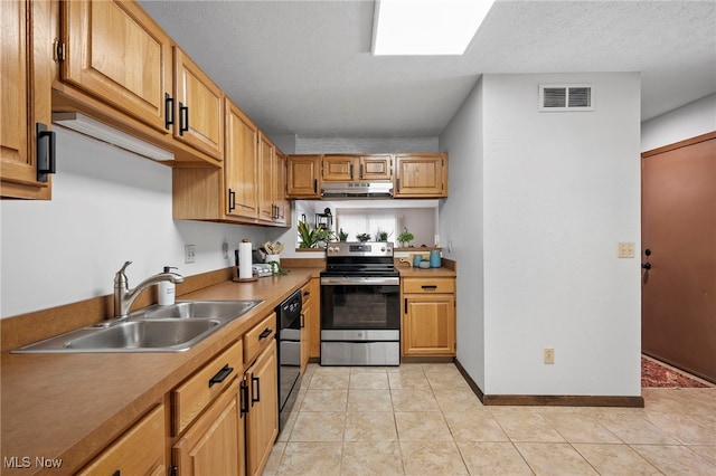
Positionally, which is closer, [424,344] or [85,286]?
[85,286]

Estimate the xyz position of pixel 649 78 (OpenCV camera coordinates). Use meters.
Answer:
(2.24, -1.23, 2.67)

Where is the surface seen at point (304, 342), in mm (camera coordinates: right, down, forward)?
(-465, 915, 3045)

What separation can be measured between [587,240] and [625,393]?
1154mm

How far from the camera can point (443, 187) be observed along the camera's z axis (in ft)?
12.2

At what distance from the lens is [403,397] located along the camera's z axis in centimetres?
271

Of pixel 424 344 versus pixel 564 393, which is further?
pixel 424 344

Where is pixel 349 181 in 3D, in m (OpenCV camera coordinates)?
(-0.09, -0.61, 3.78)

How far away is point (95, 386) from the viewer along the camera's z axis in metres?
0.86

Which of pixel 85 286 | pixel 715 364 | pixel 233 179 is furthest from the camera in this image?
pixel 715 364

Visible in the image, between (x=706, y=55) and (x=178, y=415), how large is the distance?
11.8ft

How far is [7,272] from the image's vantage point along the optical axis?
3.71 ft

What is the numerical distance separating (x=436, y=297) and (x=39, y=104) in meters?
3.16

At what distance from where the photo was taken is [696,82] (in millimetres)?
2727

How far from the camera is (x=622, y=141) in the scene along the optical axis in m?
2.56

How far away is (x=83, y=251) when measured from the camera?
1455 millimetres

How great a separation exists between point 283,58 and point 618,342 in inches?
123

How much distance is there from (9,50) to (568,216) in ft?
9.75

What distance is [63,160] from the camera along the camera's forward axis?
1.35 meters

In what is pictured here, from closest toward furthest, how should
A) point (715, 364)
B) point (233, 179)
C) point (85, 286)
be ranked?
point (85, 286) → point (233, 179) → point (715, 364)

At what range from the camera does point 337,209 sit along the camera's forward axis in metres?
4.29

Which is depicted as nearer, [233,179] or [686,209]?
[233,179]

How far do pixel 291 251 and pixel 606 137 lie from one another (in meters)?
3.13
